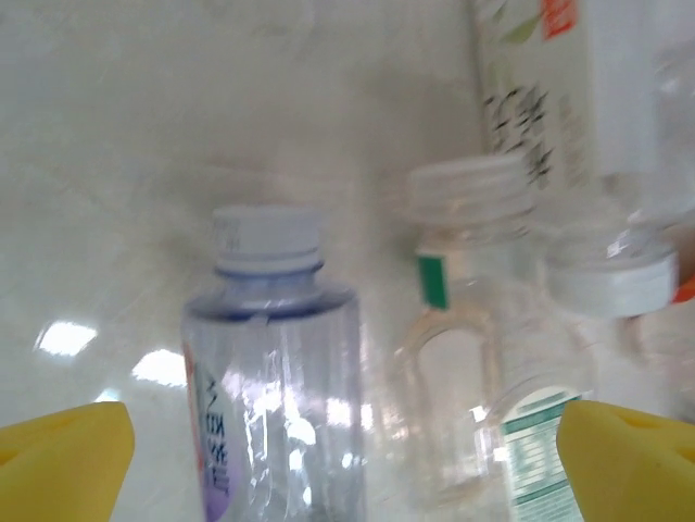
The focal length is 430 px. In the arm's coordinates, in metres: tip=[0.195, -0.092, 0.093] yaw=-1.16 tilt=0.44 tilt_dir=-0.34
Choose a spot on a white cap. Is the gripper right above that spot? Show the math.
White cap: pixel (604, 274)
Going straight down, the gripper lands at: (282, 327)
Offset right in the image ≈ 0.100 m
Offset up in the image ≈ 0.023 m
Image right, in the arm's axes = (cos(yaw), sin(yaw)) = (cos(-1.16), sin(-1.16)) = (0.399, -0.917)
Image up, in the arm's axes = (-sin(yaw), cos(yaw)) = (0.917, 0.399)
Move = offset right × image right + offset up × image up = 0.100 × (0.399, -0.917) + 0.023 × (0.917, 0.399) = (0.061, -0.083) m
Goal = tip + move = (0.195, -0.092) + (0.061, -0.083) = (0.256, -0.175) m
Length of the move = √(0.061² + (-0.083)²) = 0.103 m
Lined up (within 0.02 m)? 0.103 ≥ 0.02, so no
